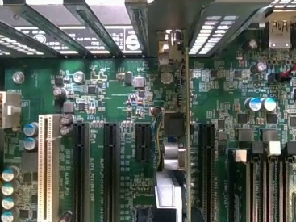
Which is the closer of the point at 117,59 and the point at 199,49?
the point at 199,49

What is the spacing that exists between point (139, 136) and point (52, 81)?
2.76 inches

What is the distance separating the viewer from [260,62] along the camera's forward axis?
0.654ft

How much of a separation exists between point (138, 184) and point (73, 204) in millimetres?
46

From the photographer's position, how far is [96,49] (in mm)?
195

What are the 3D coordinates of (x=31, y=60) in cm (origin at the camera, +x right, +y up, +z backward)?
(-8.0, 3.5, -21.3)

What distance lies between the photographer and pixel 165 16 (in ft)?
0.386

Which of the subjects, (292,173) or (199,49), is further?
(292,173)

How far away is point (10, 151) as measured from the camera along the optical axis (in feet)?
0.702

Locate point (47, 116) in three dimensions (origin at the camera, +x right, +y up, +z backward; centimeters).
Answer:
(-6.3, -0.3, -19.9)

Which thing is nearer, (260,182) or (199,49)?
(199,49)

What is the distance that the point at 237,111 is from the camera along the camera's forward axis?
20.9cm

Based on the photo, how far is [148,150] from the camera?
20.7 centimetres

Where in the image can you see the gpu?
(178,143)

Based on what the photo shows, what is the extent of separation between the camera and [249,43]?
0.198 metres

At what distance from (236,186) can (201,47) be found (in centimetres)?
9.1

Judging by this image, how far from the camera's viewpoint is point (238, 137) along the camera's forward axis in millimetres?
206

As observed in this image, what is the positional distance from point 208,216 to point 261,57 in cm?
10.9
